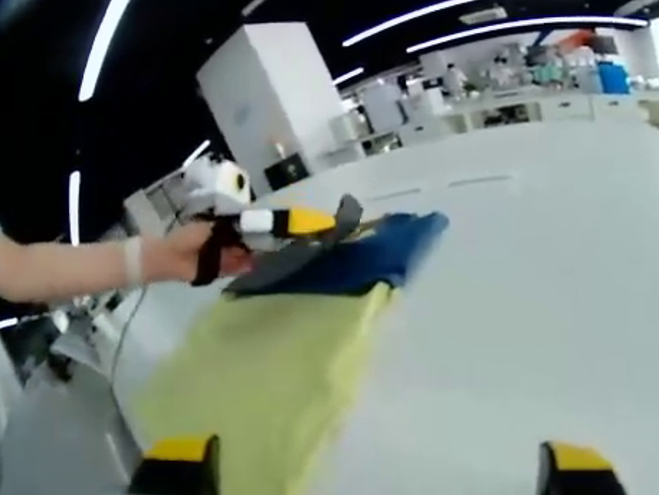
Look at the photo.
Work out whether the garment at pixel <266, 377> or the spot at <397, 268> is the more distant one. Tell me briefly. The spot at <397, 268>, it's more distant.
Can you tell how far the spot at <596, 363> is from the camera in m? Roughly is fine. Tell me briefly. 0.12 m from the camera.
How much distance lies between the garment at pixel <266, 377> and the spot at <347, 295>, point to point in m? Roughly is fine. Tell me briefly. Close to 0.12 m.
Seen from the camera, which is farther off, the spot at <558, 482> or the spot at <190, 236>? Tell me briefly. The spot at <190, 236> lies farther out.
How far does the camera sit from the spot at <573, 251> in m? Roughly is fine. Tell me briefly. It's about 0.21 m away.
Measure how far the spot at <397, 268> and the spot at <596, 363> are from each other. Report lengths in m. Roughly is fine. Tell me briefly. 0.21 m
